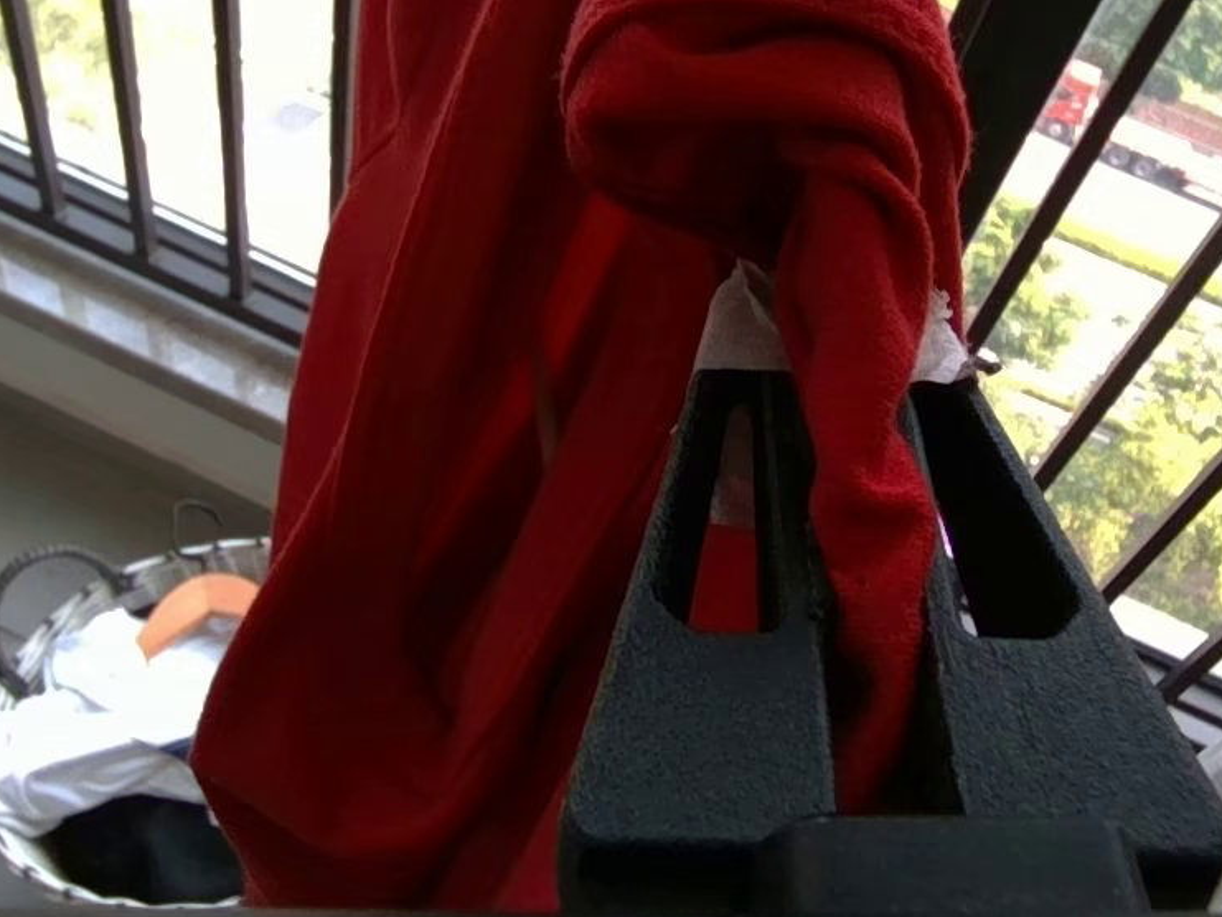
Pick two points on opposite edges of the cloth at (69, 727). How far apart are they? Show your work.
Physical size ~ 15.9 cm
Endpoints: (60, 822), (79, 628)
Size in the image = sqrt((79 - 60)**2 + (822 - 628)**2) = 195 px
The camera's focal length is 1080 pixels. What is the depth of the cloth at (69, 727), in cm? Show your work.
Depth = focal length * physical size / size in the image = 1080 * 15.9 / 195 = 88.1 cm
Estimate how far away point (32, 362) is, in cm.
128.3
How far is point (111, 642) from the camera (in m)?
0.93
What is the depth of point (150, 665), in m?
0.92
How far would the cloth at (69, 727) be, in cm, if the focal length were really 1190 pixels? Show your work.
Depth = focal length * physical size / size in the image = 1190 * 15.9 / 195 = 97.0 cm
